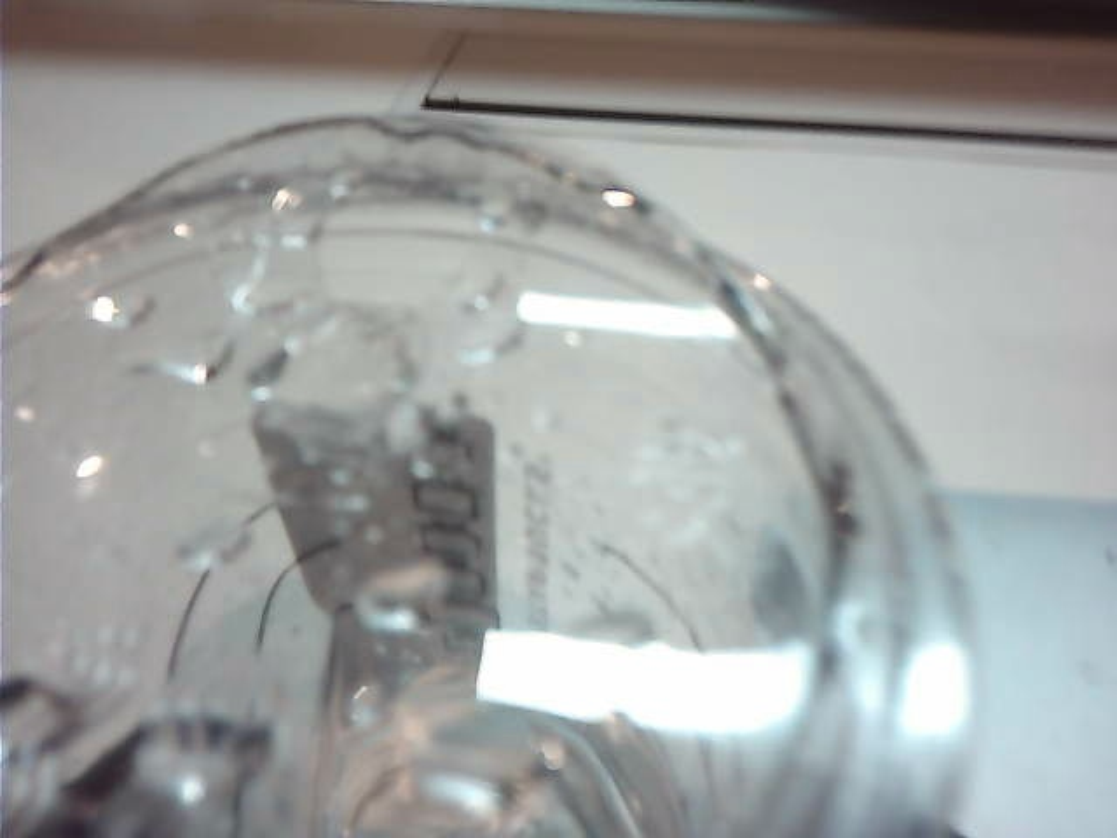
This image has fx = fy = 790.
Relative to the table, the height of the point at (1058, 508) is 21 mm.
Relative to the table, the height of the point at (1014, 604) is 20 mm.
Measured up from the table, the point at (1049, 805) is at 19 mm.
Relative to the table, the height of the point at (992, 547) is 20 mm.
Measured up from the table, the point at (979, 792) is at 19 mm.
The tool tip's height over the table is 73 mm.
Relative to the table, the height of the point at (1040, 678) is 20 mm.
